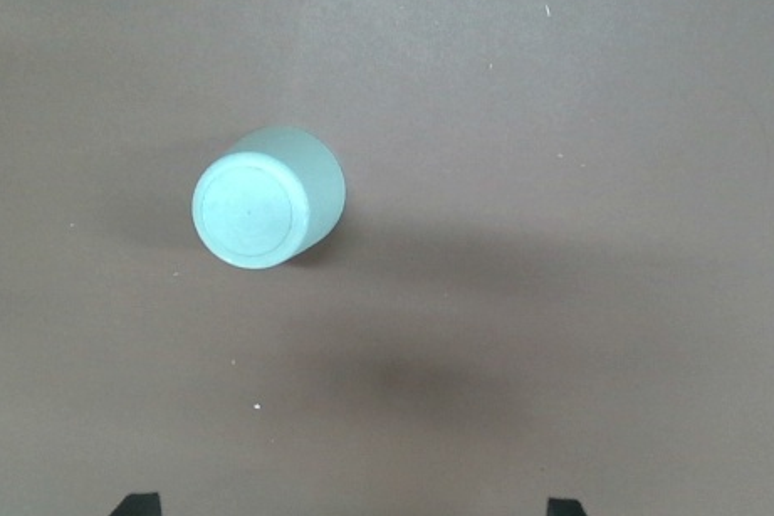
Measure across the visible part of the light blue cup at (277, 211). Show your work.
Physical size ≈ 5.7 cm
Opposite edges: (228, 152), (307, 246)
Size in pixels = √((307 − 228)² + (246 − 152)²) = 123 px
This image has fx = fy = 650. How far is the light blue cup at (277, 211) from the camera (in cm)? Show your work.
Depth = focal length × physical size ÷ size in pixels = 650 × 5.7 ÷ 123 = 30.1 cm
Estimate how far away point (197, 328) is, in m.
0.415
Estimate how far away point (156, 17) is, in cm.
36.7
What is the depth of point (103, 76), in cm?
37.6
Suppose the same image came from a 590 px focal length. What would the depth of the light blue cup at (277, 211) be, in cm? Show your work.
Depth = focal length × physical size ÷ size in pixels = 590 × 5.7 ÷ 123 = 27.3 cm
